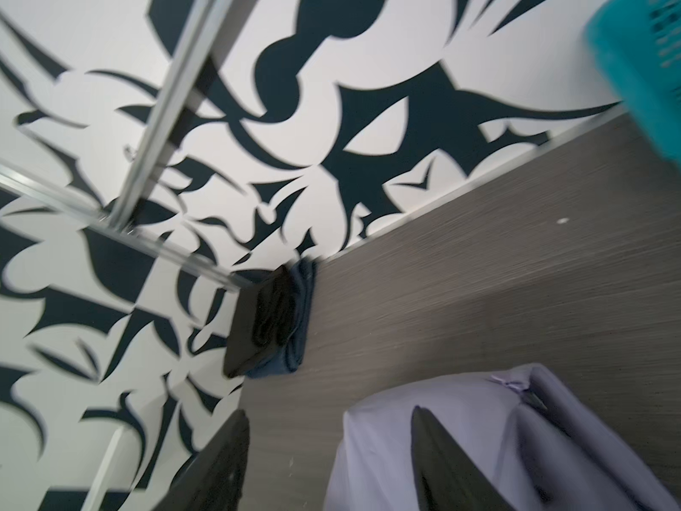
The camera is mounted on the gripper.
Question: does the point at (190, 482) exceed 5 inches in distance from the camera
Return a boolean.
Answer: false

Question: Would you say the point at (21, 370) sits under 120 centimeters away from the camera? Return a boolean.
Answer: true

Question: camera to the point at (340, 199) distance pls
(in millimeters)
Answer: Somewhere near 564 millimeters.

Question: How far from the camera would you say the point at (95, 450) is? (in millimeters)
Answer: The point at (95, 450) sits about 542 millimeters away.

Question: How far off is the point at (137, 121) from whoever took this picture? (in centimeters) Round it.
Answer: Looks like 45 centimeters.

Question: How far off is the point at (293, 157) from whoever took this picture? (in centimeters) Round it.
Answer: Somewhere near 50 centimeters.

